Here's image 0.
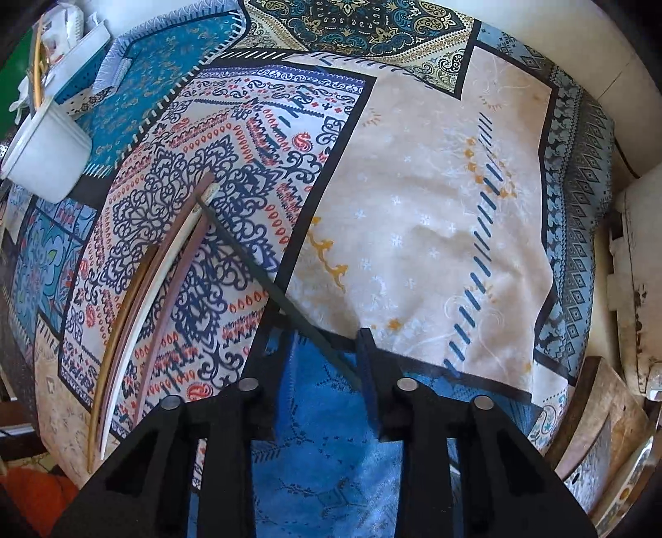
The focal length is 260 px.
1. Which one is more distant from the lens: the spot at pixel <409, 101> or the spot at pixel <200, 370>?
My answer is the spot at pixel <409, 101>.
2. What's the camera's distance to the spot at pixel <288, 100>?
Maybe 15.4 cm.
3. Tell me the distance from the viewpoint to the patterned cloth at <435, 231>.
Around 13.4 cm.
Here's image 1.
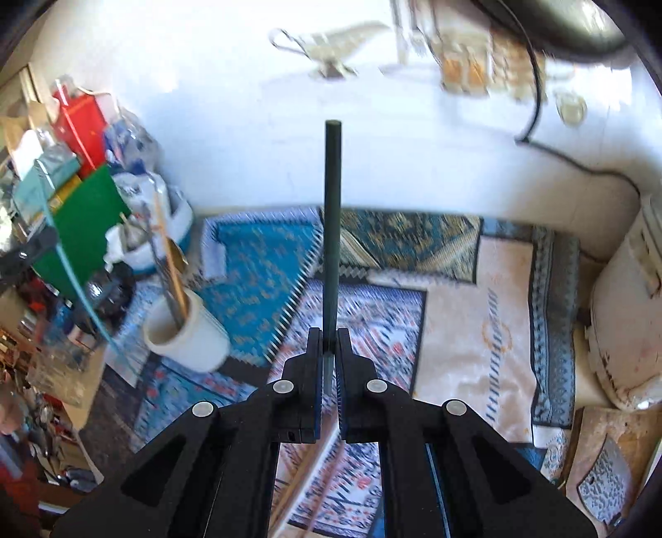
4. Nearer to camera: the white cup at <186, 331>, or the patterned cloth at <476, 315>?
That's the white cup.
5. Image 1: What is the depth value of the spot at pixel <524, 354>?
Roughly 23.9 cm from the viewpoint.
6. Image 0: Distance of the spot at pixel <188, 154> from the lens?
Close to 14.9 cm.
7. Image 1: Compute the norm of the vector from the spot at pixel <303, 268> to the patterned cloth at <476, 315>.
About 26.1 cm.
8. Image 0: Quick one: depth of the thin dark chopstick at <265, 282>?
It's roughly 13.0 cm from the lens.
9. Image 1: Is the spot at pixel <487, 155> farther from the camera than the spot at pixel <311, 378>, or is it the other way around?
The more distant is the spot at pixel <487, 155>.
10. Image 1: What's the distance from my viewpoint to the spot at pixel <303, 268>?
39.4 cm or so.
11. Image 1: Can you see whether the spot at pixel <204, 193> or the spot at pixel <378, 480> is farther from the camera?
The spot at pixel <204, 193> is the more distant one.
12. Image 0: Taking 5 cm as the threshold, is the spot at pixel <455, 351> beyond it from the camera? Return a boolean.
true
